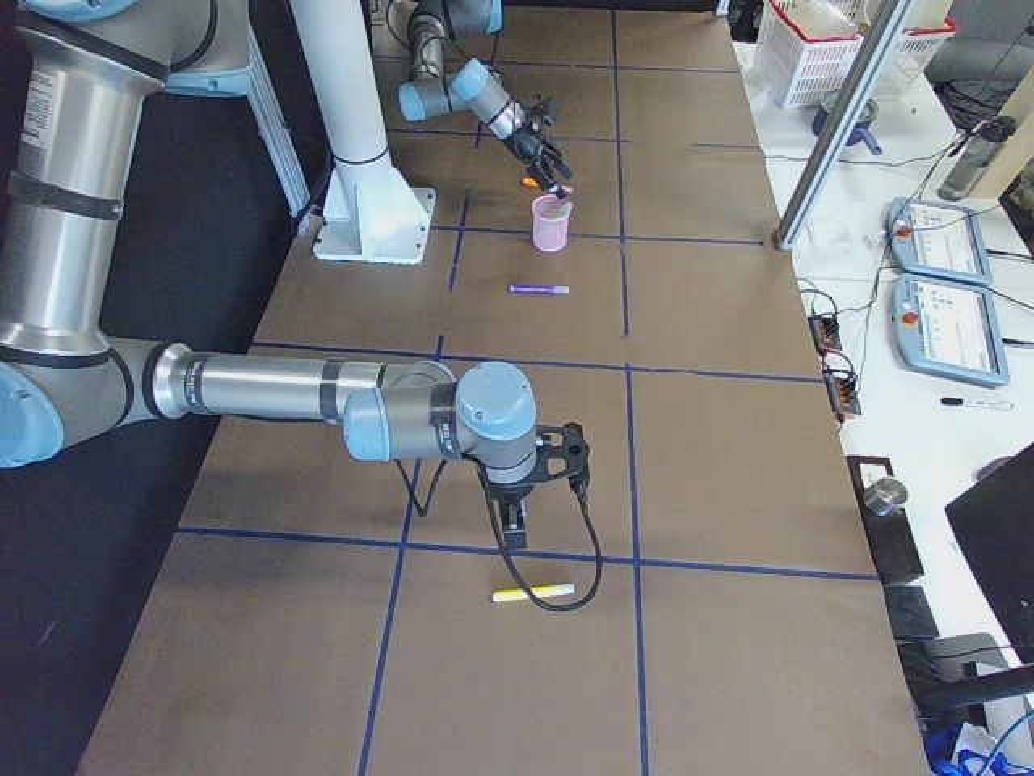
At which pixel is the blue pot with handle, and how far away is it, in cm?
(861, 131), 176.5 cm
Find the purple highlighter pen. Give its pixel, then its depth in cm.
(516, 286), 136.0 cm
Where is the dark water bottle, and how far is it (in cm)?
(981, 143), 161.7 cm
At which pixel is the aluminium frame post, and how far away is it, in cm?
(881, 26), 102.6 cm
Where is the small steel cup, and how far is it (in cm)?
(884, 495), 108.4 cm
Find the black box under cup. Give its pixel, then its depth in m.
(891, 539), 1.068 m
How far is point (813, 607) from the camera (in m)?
0.965
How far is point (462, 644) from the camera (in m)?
0.932
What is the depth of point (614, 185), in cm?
158.2
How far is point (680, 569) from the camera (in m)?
0.998
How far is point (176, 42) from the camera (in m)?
0.585
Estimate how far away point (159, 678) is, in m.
0.908
